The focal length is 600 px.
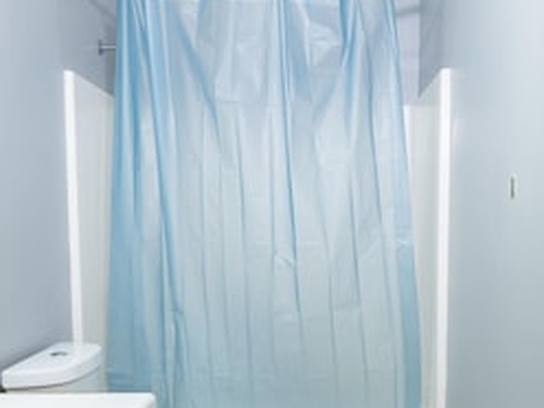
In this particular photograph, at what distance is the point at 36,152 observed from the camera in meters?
2.10

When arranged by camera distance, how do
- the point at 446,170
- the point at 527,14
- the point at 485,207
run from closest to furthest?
the point at 527,14 < the point at 485,207 < the point at 446,170

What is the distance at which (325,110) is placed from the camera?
248 centimetres

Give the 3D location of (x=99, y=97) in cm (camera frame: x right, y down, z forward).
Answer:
(-70, -42, 262)

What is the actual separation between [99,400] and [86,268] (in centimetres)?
110

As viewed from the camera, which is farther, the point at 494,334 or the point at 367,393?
the point at 367,393

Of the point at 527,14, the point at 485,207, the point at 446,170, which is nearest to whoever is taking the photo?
the point at 527,14

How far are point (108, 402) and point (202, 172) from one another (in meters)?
1.23

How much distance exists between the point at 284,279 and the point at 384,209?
0.50 metres

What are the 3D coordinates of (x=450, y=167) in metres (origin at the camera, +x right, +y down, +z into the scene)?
(0.69, -0.13, 2.29)

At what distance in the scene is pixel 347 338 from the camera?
243 centimetres

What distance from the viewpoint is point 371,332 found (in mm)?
2424

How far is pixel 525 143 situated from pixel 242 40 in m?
1.38

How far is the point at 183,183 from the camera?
8.11 feet

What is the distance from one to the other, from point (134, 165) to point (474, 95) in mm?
1317

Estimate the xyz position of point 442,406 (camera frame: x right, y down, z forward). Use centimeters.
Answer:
(69, 82, 231)

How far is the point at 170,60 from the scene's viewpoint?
8.21 ft

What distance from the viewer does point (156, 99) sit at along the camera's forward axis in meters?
2.46

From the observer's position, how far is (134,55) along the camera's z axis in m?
2.49

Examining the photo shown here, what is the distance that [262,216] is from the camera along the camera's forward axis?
96.5 inches

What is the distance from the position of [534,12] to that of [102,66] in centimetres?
183

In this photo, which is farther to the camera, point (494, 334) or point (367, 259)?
point (367, 259)

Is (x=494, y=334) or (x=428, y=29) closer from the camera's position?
(x=494, y=334)
